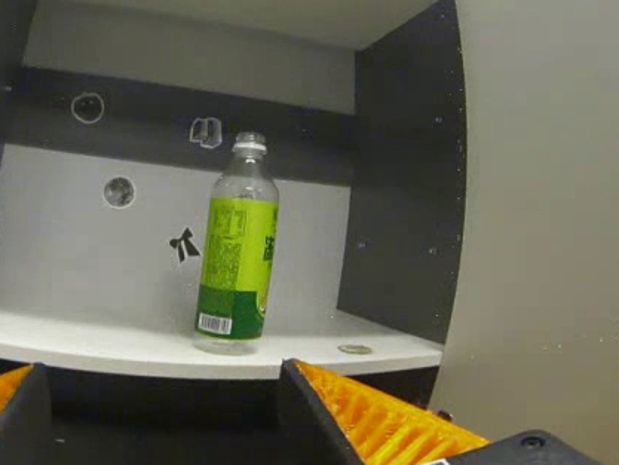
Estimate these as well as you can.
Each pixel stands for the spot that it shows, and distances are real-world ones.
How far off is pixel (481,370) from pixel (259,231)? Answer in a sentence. It's about 9.7 inches.
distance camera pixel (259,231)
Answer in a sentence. It's 15.0 inches away.
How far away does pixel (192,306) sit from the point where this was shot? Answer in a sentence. It's roughly 23.9 inches from the lens.
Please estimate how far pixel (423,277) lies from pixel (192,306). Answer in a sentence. It's about 11.6 inches.
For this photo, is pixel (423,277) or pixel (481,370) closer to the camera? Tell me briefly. Looks like pixel (481,370).
